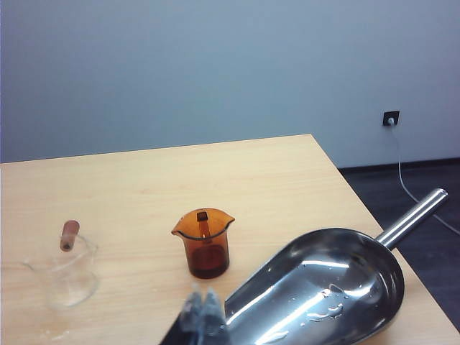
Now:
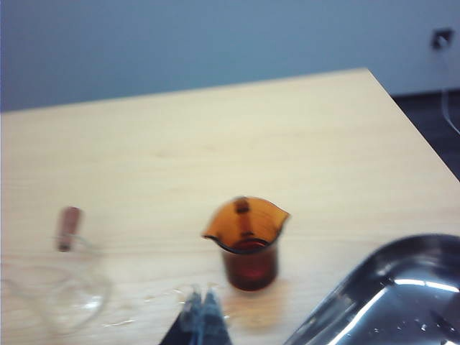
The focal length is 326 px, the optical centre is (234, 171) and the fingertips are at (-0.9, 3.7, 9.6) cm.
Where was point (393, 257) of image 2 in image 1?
[304, 246]
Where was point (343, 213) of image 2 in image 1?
[281, 229]
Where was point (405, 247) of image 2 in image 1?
[312, 239]
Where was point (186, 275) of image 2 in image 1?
[159, 271]
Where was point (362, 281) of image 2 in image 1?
[282, 262]
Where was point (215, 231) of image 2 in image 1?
[182, 229]
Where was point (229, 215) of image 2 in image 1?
[193, 221]
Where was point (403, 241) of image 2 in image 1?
[311, 234]
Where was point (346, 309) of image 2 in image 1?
[270, 281]
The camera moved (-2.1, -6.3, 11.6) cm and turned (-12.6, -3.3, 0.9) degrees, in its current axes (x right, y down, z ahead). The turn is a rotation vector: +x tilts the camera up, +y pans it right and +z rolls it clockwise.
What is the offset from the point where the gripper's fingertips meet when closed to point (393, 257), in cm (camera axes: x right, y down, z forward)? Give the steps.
In image 1: (304, 246)
Lens distortion: small
Corrected for the turn = (304, 246) rotated by (12.6, 3.3, -0.9) degrees = (323, 172)
Disparity in y = 172 - 257 = -85 px
Pixels from centre = 172 - 171 = 1 px
Depth = (focal length * move down - pixels from centre * move ahead) / disparity = (326 * (-6.3) - 1 * 11.6) / (-85) = (-2053.8 - 11.6) / (-85) = -2065.4 / (-85) = 24.3 cm
Right of the camera = (x - centre x) * depth / focal length = (393 - 234) * 24.3 / 326 = 11.9 cm
Down from the camera = (y - centre y) * depth / focal length = (257 - 171) * 24.3 / 326 = 6.4 cm
Offset = (right, down, depth) - fingertips = (11.9, 6.4, 24.3) - (-0.9, 3.7, 9.6) = (12.8, 2.7, 14.7) cm
If I closed now, would that point be between the fingertips? no
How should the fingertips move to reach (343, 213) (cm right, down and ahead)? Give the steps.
In image 1: (281, 229)
Lens distortion: small
Corrected for the turn = (281, 229) rotated by (12.6, 3.3, -0.9) degrees = (300, 156)
Disparity in y = 156 - 213 = -57 px
Pixels from centre = 156 - 171 = -15 px
Depth = (focal length * move down - pixels from centre * move ahead) / disparity = (326 * (-6.3) - (-15) * 11.6) / (-57) = (-2053.8 - (-174)) / (-57) = -1879.8 / (-57) = 33.0 cm
Right of the camera = (x - centre x) * depth / focal length = (343 - 234) * 33.0 / 326 = 11.0 cm
Down from the camera = (y - centre y) * depth / focal length = (213 - 171) * 33.0 / 326 = 4.3 cm
Offset = (right, down, depth) - fingertips = (11.0, 4.3, 33.0) - (-0.9, 3.7, 9.6) = (11.9, 0.6, 23.4) cm
If I closed now, would that point be between the fingertips? no
